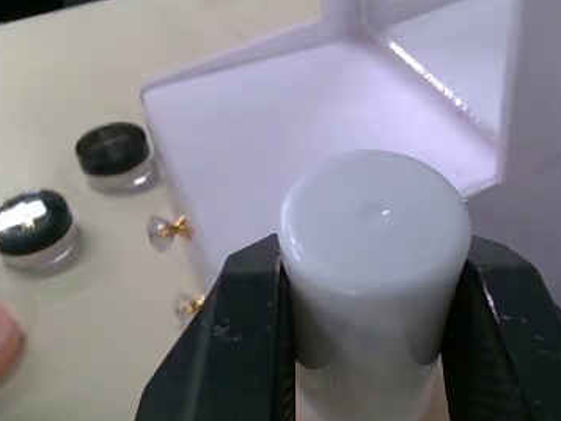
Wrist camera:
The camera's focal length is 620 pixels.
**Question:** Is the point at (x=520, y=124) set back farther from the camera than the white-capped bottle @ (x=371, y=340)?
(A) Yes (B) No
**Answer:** (A)

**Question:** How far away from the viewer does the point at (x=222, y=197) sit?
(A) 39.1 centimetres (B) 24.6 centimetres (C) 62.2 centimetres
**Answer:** (B)

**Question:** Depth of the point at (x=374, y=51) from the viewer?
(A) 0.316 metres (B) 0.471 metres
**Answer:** (A)

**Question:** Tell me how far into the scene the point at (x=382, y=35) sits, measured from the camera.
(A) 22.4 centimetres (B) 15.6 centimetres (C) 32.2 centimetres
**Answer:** (C)

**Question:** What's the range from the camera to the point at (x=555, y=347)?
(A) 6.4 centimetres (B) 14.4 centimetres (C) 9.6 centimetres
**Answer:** (A)

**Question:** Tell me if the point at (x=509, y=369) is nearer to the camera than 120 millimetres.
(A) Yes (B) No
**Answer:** (A)

